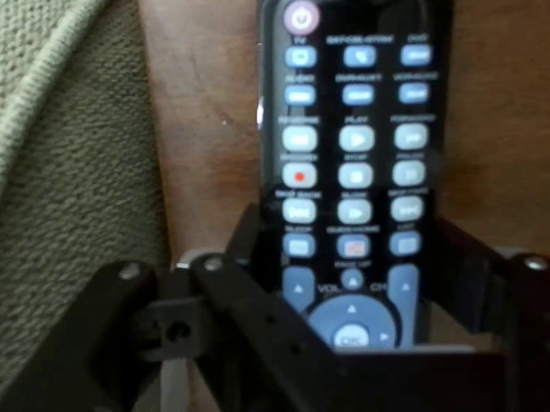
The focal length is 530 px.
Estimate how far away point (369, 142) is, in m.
0.133
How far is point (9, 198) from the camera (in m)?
0.146
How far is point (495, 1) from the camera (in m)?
0.169
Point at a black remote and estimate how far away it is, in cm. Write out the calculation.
Location: (356, 1)
Endpoints: (261, 149), (442, 149)
Size in the image = 442 − 261 = 181 px
Physical size ≈ 4.7 cm
Distance from the camera = focal length × physical size ÷ size in the image = 530 × 4.7 ÷ 181 = 13.8 cm
